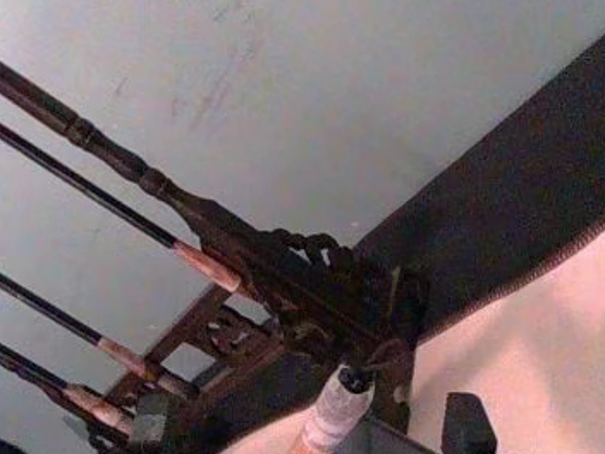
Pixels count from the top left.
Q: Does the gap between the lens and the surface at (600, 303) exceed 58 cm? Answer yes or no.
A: no
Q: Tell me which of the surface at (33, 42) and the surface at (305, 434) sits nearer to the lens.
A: the surface at (305, 434)
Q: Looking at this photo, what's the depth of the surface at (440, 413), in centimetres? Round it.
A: 31 cm
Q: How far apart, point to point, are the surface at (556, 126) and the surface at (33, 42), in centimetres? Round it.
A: 37 cm
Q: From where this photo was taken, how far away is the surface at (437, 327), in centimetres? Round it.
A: 35 cm
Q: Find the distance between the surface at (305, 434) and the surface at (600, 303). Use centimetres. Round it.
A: 12 cm
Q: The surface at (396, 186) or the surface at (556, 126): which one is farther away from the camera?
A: the surface at (396, 186)
